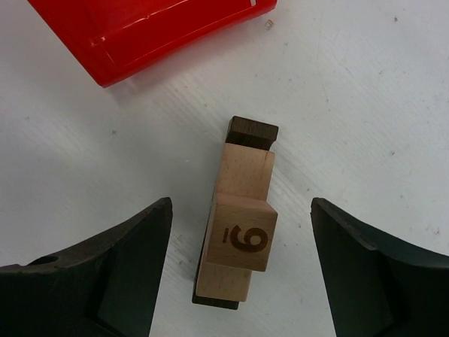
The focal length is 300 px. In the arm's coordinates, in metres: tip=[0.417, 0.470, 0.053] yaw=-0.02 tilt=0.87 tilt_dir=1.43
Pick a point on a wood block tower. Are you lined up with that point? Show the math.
Wood block tower: at (241, 235)
Going straight down, the gripper lands at: (243, 195)
Error right in the picture ~ -0.003 m
Error up in the picture ~ -0.018 m
Picture right, in the arm's axes = (cos(yaw), sin(yaw)) = (cos(-0.02), sin(-0.02)) = (1.000, -0.020)
Picture up, in the arm's axes = (-sin(yaw), cos(yaw)) = (0.020, 1.000)
Move = error right * picture right + error up * picture up = -0.003 * (1.000, -0.020) + (-0.018) * (0.020, 1.000) = (-0.003, -0.018) m
Target = tip + move = (0.417, 0.470) + (-0.003, -0.018) = (0.414, 0.452) m
Length of the move = sqrt((-0.003)**2 + (-0.018)**2) = 0.018 m
Lined up (within 0.02 m)? 0.018 < 0.02, so yes
